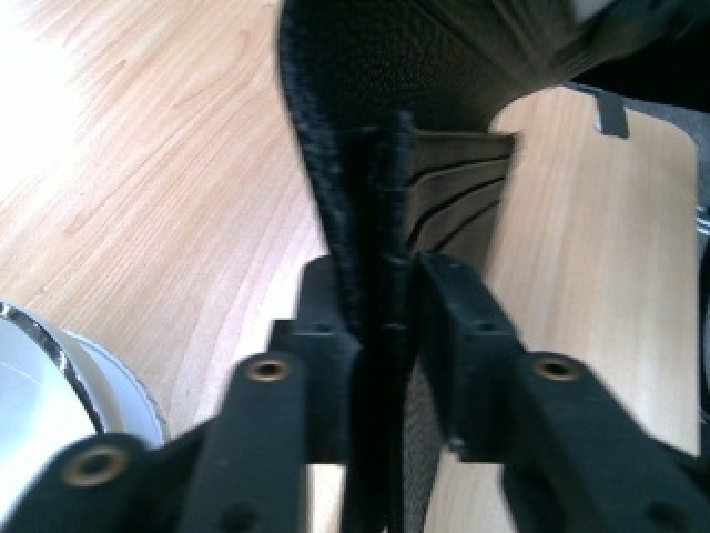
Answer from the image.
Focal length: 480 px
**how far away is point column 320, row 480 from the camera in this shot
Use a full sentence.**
Seen from the camera, point column 320, row 480 lies at a depth of 0.221 metres.

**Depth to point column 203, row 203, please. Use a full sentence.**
Relative to the camera, point column 203, row 203 sits at a depth of 0.289 metres.

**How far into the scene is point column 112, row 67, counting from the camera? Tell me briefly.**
Point column 112, row 67 is at a depth of 0.336 metres.

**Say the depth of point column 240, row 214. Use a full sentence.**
In this image, the depth of point column 240, row 214 is roughly 0.289 metres.

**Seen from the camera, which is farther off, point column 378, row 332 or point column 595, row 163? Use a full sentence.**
Of the pair point column 378, row 332 and point column 595, row 163, the one farther out is point column 595, row 163.

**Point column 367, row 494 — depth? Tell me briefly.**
The depth of point column 367, row 494 is 0.089 metres.

